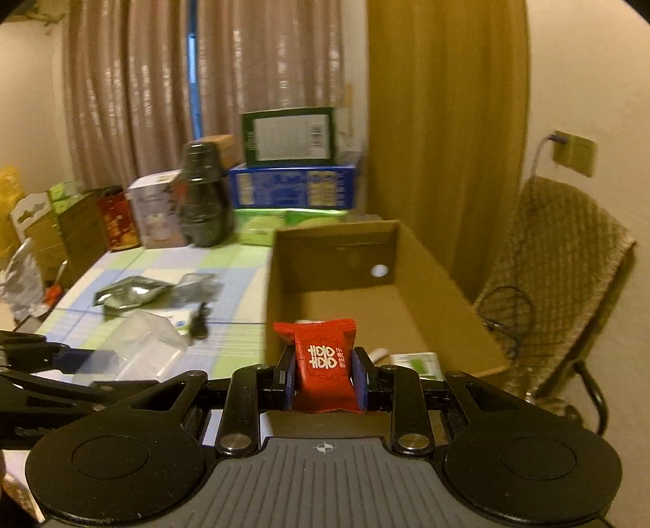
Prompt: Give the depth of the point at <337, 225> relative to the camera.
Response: 48.5 cm

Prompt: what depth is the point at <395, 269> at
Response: 54.1 cm

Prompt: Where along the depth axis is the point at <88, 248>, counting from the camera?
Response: 118.8 cm

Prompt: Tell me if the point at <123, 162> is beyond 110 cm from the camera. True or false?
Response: true

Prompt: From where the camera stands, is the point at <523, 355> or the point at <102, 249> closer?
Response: the point at <523, 355>

